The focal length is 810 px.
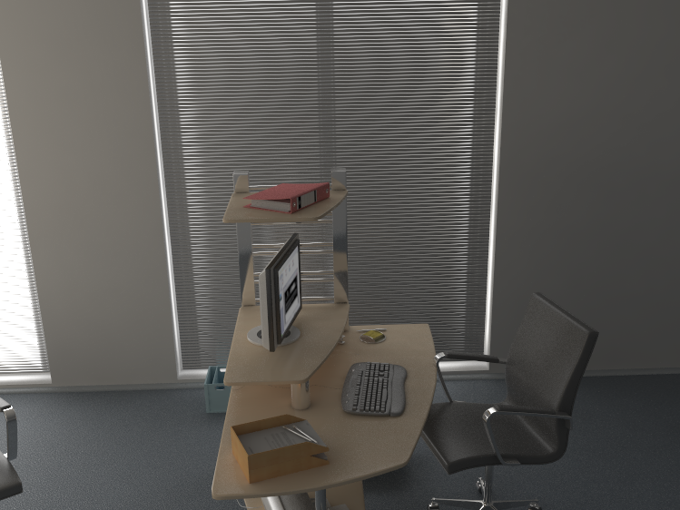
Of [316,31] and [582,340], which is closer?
[582,340]

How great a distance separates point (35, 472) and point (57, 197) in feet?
5.16

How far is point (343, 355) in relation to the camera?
3.85 metres

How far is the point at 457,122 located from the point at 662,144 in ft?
3.95

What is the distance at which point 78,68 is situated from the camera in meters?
4.50

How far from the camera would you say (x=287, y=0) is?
4492 mm

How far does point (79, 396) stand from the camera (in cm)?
504

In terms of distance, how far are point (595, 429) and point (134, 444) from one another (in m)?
2.60

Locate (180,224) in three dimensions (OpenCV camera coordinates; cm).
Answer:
(-97, -18, 487)

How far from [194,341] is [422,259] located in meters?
1.54

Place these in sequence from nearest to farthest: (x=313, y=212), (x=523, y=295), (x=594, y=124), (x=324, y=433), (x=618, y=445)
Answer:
(x=324, y=433)
(x=313, y=212)
(x=618, y=445)
(x=594, y=124)
(x=523, y=295)

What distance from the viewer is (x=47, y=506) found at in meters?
3.94

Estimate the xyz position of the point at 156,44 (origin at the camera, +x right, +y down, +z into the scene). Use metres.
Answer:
(-1.03, -1.18, 4.54)

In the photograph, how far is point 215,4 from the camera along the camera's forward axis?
4482 mm

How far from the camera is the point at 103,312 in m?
4.96

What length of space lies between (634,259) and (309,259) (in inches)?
78.6

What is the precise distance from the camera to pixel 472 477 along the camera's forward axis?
4.12 metres

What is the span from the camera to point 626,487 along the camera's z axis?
4.01 metres

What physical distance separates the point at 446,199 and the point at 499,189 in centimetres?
32

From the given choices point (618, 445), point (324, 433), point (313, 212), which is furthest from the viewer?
point (618, 445)

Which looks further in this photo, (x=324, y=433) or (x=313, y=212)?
(x=313, y=212)

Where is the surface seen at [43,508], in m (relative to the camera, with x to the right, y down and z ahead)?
(-1.47, 1.25, 3.93)

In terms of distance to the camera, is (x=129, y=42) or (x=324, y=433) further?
(x=129, y=42)
